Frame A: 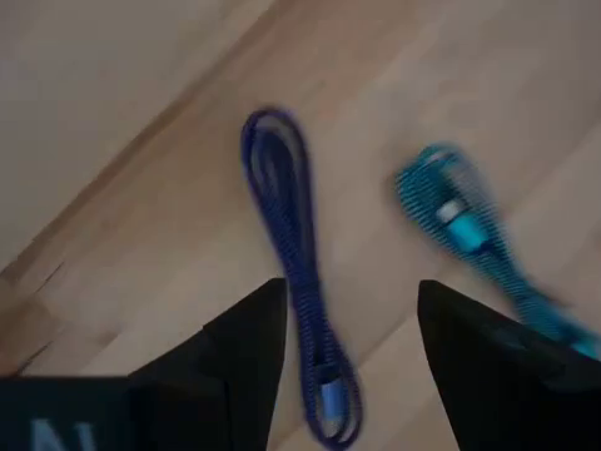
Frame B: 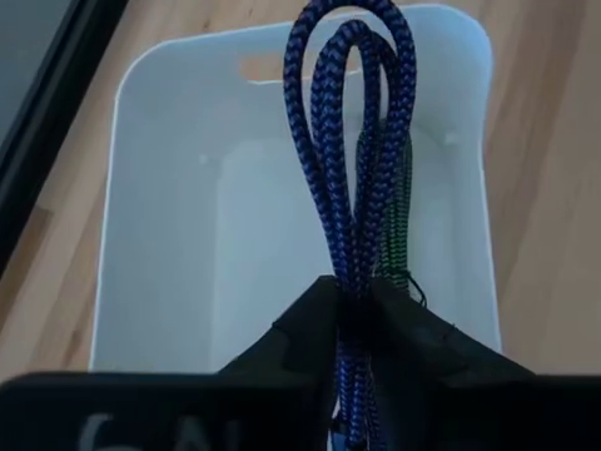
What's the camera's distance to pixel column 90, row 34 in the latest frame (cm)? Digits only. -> 25.8
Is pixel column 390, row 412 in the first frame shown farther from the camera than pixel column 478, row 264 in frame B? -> Yes
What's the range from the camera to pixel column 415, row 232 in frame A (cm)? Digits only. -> 18.0
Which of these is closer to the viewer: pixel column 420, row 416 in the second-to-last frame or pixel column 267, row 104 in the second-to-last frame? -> pixel column 267, row 104 in the second-to-last frame
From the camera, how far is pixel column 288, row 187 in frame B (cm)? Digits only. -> 21.7
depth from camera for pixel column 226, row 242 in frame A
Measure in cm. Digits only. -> 16.2
